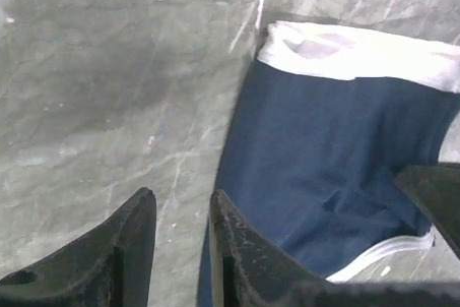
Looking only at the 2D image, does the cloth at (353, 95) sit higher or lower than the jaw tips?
higher
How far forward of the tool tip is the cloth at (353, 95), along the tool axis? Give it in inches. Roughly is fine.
4 in
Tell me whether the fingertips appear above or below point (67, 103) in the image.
below
